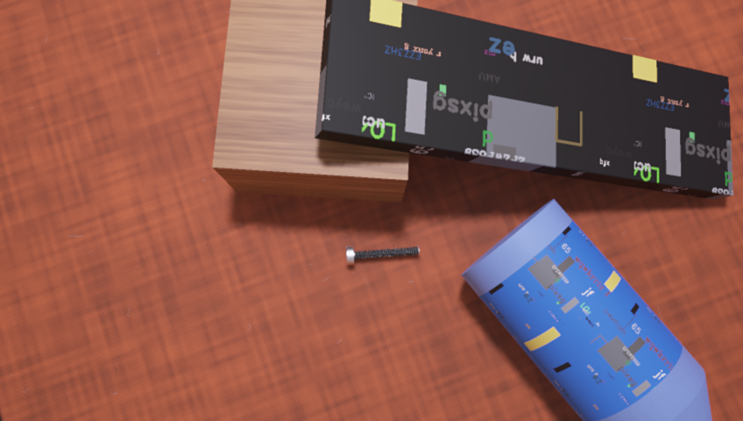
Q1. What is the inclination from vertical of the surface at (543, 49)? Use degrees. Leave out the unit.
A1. 72

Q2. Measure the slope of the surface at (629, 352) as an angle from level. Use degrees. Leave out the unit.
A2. 2

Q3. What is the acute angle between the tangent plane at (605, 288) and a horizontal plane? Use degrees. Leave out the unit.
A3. 25

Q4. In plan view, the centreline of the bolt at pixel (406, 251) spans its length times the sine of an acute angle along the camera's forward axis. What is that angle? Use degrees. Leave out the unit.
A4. 4

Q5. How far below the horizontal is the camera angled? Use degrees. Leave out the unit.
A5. 80

